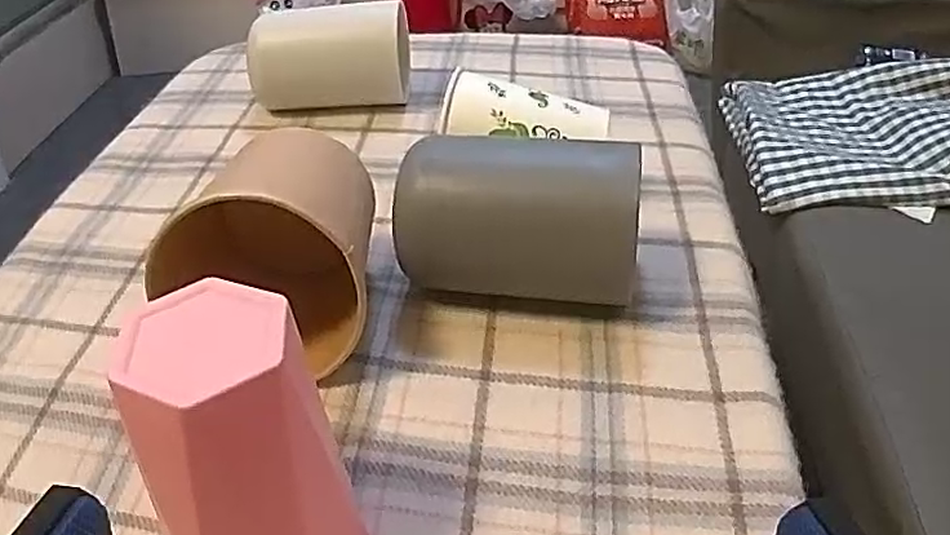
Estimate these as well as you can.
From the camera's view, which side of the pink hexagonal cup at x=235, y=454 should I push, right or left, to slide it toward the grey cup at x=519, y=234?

Left

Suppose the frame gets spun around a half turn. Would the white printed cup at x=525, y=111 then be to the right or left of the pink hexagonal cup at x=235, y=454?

Left

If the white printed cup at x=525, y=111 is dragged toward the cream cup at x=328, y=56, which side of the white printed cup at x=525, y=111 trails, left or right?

Right

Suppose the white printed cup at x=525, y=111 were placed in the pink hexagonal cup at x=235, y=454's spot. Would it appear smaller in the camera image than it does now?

No

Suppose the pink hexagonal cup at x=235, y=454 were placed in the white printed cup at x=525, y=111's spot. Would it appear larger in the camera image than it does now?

No

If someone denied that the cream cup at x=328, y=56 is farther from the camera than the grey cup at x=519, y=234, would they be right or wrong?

Wrong

